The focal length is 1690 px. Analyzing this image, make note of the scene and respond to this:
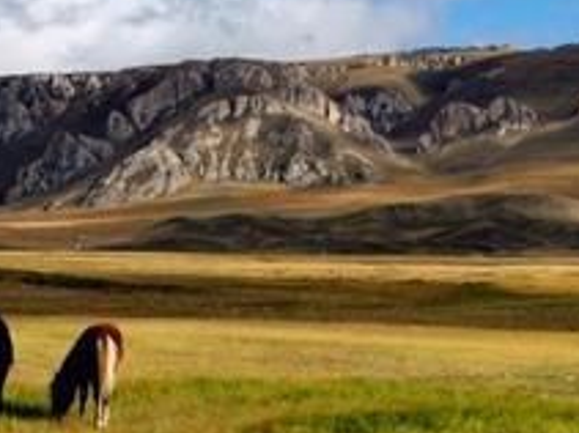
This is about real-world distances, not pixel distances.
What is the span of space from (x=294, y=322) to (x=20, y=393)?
4149 cm

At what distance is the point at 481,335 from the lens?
220 ft

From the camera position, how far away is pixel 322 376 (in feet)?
134

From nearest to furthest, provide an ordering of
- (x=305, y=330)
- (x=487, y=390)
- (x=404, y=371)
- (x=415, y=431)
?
(x=415, y=431) → (x=487, y=390) → (x=404, y=371) → (x=305, y=330)

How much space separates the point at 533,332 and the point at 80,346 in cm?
4419

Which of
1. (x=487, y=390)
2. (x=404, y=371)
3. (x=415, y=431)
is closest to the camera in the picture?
(x=415, y=431)

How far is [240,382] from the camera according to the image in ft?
120

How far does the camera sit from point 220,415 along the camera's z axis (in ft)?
104

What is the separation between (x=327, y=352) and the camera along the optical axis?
5100 cm

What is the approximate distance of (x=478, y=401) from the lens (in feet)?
106

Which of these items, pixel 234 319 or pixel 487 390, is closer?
pixel 487 390

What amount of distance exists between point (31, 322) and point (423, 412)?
133ft

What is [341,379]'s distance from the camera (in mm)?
38471

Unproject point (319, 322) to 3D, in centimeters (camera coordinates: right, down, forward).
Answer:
(134, 473, 7620)

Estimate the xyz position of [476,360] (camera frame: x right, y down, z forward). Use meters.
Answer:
(5.43, 4.20, 49.92)

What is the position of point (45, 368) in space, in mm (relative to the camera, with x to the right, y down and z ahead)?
(-6206, 3872, 42864)

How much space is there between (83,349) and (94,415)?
176cm

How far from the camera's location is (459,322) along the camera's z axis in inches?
3137

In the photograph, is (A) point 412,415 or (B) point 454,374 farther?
(B) point 454,374

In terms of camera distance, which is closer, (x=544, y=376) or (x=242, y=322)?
(x=544, y=376)

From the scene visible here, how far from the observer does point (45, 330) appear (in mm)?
60014

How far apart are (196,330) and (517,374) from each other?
20.7m

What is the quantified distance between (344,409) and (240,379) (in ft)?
19.6
